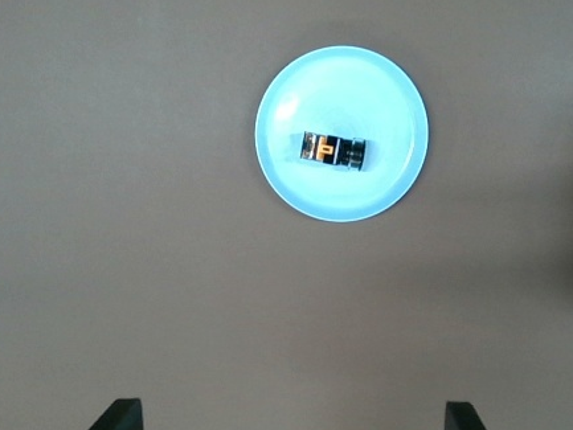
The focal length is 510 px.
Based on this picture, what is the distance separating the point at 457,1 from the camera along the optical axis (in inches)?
21.12

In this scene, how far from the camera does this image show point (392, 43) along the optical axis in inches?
21.65

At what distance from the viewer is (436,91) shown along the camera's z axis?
552 mm

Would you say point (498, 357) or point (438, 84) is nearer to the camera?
point (438, 84)

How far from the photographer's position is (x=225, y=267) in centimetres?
60.7

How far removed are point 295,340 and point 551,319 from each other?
0.302 m

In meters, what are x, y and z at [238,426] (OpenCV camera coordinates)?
(-0.059, 0.265, 0.635)

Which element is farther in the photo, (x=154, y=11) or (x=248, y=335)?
(x=248, y=335)

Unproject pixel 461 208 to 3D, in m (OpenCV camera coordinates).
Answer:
(0.197, -0.007, 0.567)

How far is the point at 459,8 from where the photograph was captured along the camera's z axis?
0.537 meters

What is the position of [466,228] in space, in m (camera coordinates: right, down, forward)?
(0.205, 0.015, 0.569)

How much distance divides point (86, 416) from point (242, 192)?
351mm

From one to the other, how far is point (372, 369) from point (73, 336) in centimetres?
36.7

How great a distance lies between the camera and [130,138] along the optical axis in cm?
59.6

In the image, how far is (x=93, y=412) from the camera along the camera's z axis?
0.653 m

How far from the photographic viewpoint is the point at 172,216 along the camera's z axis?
1.983 ft

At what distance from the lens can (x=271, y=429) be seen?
2.071ft

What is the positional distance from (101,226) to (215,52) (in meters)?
0.240

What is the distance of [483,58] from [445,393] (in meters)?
0.390

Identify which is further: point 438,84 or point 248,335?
point 248,335

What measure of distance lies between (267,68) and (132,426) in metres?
0.477
